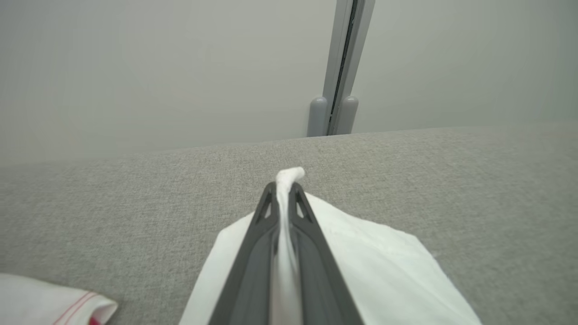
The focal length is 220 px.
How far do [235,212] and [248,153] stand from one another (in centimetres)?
6.3

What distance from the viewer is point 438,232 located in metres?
0.137

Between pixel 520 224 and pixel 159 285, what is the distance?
0.227 meters

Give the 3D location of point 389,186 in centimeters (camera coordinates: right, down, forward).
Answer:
(7.5, 1.0, 16.6)

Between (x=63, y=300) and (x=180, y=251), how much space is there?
0.174 feet

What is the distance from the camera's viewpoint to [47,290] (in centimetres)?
9.5

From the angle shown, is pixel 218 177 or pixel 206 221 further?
pixel 218 177

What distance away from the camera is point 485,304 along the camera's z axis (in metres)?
0.108

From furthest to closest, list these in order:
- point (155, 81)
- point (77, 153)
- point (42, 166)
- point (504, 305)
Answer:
point (77, 153) → point (155, 81) → point (42, 166) → point (504, 305)

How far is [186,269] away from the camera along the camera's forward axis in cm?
11.5

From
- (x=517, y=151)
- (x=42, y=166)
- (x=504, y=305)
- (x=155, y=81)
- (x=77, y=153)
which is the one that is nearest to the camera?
(x=504, y=305)

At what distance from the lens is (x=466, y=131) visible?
0.237 m

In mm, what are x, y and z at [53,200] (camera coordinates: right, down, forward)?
(-161, 19, 143)

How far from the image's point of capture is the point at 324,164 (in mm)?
182

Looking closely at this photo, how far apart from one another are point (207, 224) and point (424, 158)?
0.185 m

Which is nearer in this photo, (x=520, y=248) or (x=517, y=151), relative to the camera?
(x=520, y=248)

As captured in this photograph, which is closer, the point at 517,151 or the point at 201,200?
the point at 201,200

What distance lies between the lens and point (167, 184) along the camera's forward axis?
0.518ft

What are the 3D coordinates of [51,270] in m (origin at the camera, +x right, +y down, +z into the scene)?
(-0.126, 0.051, 0.109)

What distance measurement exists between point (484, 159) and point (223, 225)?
9.17 inches

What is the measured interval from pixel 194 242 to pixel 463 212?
0.580ft

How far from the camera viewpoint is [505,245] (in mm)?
132

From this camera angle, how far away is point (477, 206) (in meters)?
0.155
